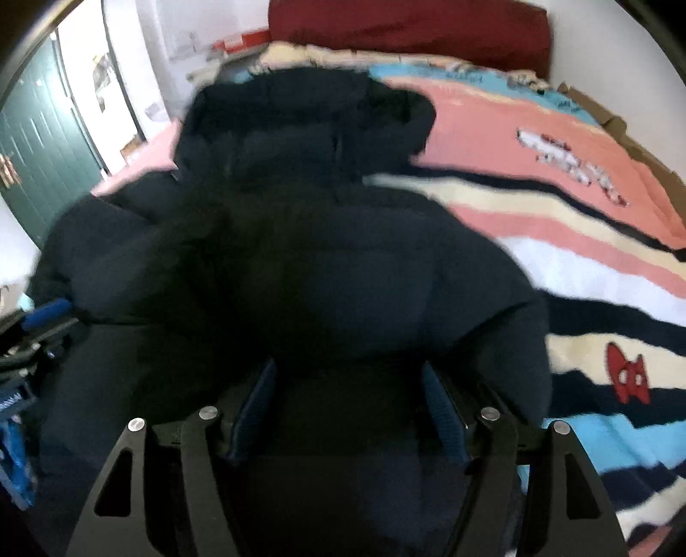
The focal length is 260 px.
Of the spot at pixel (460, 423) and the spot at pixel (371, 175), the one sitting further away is the spot at pixel (371, 175).
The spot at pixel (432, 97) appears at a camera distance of 47.3 cm.
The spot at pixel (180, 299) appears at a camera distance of 10.3 cm.
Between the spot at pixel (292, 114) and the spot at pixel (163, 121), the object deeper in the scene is the spot at pixel (163, 121).
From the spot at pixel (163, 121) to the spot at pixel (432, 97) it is 121.3 cm.
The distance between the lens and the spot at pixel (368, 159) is 22.8 cm.
